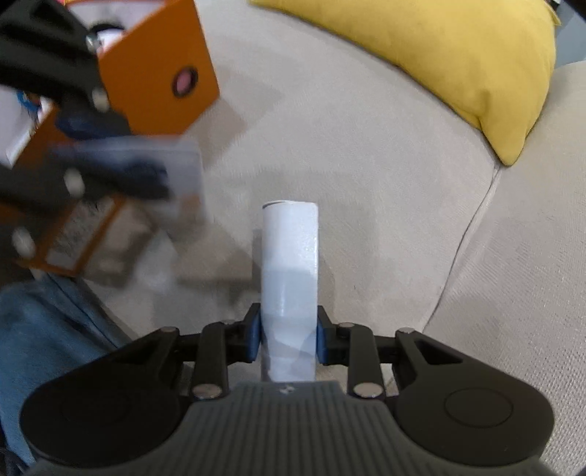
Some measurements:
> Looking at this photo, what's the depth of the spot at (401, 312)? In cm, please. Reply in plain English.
That's 16.2 centimeters.
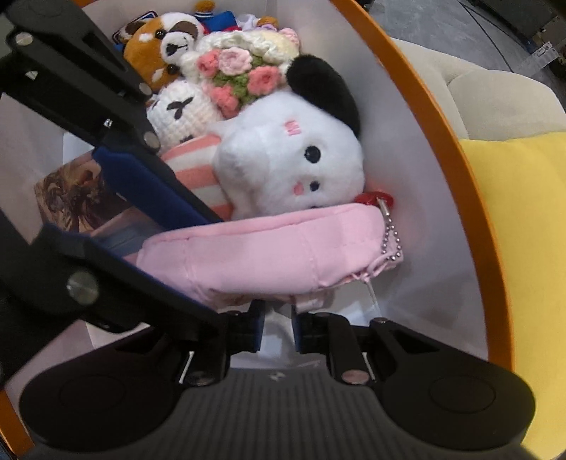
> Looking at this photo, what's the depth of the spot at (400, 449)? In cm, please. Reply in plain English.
That's 3.3 centimeters.
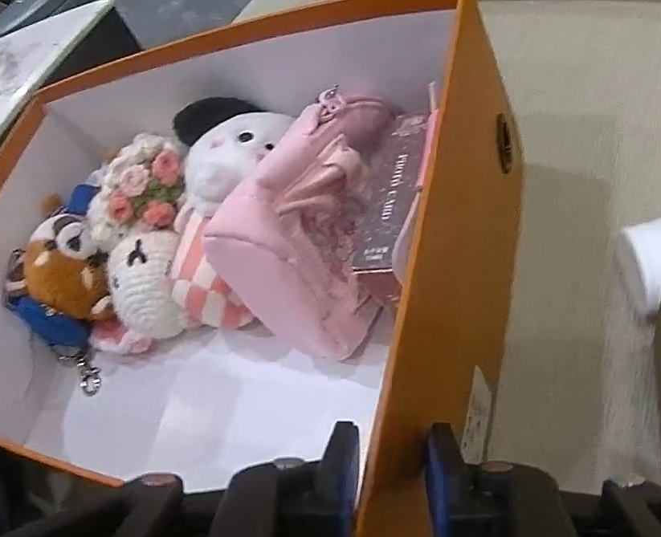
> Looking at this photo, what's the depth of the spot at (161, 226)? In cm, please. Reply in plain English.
That's 28.6 centimeters.
